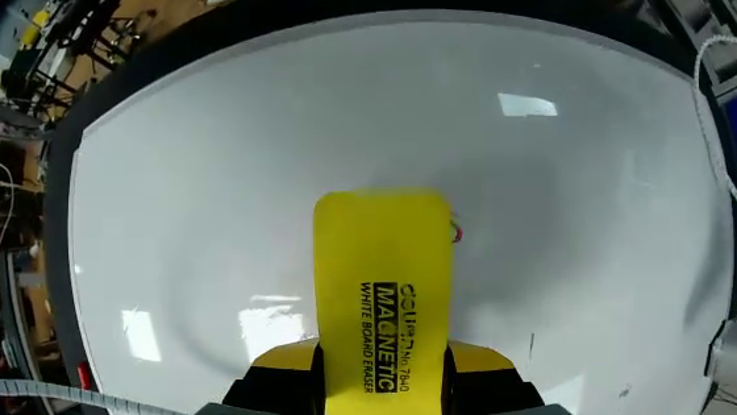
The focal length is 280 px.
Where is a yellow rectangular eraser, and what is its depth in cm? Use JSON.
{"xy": [383, 243], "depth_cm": 8.9}
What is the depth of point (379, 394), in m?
0.086
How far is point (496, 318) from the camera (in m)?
0.151
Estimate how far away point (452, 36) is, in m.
0.161
